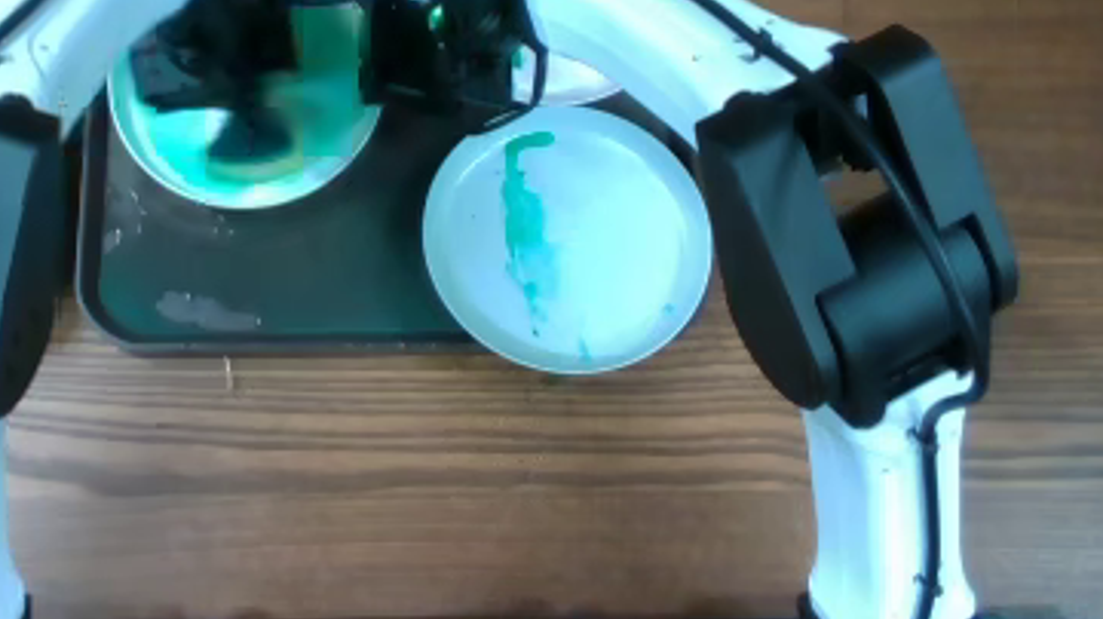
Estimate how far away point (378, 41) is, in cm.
84.3
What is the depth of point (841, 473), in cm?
60.1
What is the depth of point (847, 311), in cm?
52.3
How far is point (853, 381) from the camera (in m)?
0.531
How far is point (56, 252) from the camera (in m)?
0.540
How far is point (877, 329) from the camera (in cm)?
52.4
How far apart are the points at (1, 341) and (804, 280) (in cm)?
29.5
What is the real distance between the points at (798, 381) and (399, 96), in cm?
36.9
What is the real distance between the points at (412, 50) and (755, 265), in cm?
35.8
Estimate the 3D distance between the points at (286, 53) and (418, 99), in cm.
9.0
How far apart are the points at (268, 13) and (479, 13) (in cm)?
16.8
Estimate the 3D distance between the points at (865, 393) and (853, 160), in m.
0.094
